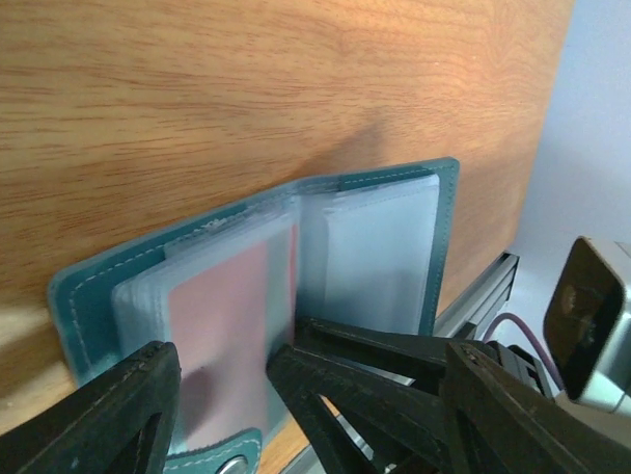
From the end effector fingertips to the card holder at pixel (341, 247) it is 5.9 cm.
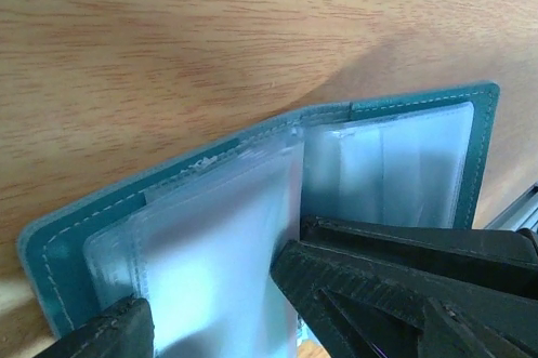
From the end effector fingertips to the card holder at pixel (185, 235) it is 3.1 cm.
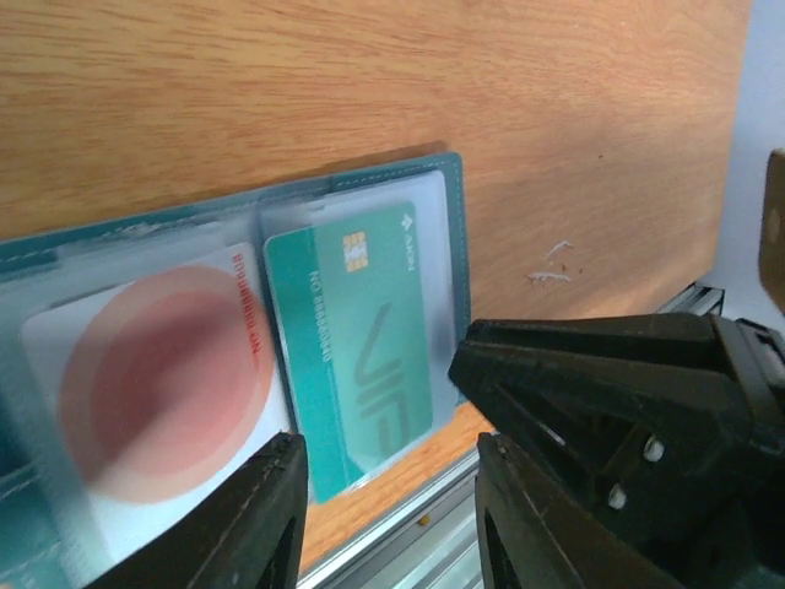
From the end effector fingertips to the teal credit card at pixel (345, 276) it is 5.9 cm.
